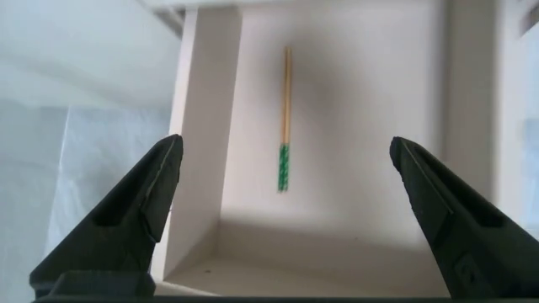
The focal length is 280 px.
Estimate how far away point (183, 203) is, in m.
0.351
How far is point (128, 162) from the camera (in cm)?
98.2
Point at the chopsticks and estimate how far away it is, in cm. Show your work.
Position in the image: (286, 118)
Endpoints: (282, 192), (289, 48)
Apparent size = sqrt((289 - 282)^2 + (192 - 48)^2) = 144 px
True size ≈ 22.6 cm
Distance = focal length * true size / apparent size = 280 * 22.6 / 144 = 43.9 cm
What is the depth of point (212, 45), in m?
0.377
